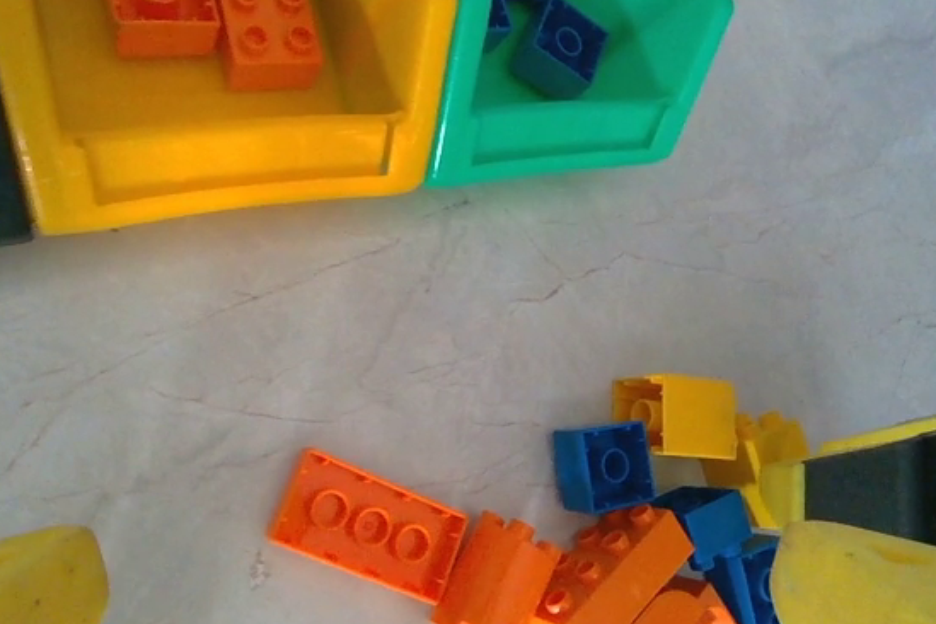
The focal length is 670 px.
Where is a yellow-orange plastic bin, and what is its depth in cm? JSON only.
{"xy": [237, 169], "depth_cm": 20.0}
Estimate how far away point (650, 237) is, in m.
0.316
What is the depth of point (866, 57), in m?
0.422
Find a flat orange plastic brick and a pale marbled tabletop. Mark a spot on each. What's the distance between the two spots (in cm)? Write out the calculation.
Flat orange plastic brick: pixel (365, 522), depth ≈ 22.7 cm
Pale marbled tabletop: pixel (237, 340), depth ≈ 22.9 cm
Gap across the image ≈ 7.6 cm
Depth gap = 22.9 - 22.7 = 0.2 cm
Total distance = sqrt(gap across the image^2 + depth gap^2) = sqrt(7.6^2 + 0.2^2) = 7.6 cm
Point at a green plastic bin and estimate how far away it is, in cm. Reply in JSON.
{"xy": [578, 152], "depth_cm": 26.2}
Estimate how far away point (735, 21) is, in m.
0.374
